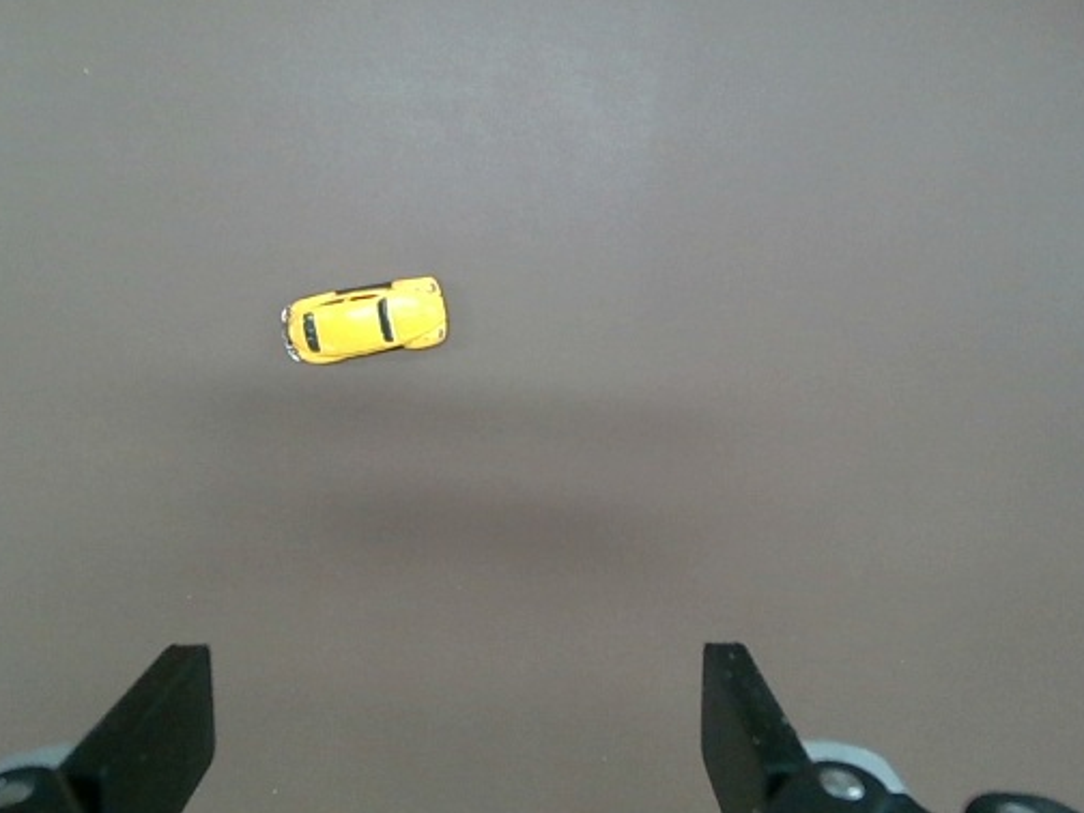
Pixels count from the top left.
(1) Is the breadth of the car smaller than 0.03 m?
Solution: no
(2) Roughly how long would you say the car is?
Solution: ~0.107 m
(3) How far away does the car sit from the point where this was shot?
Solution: ~0.538 m
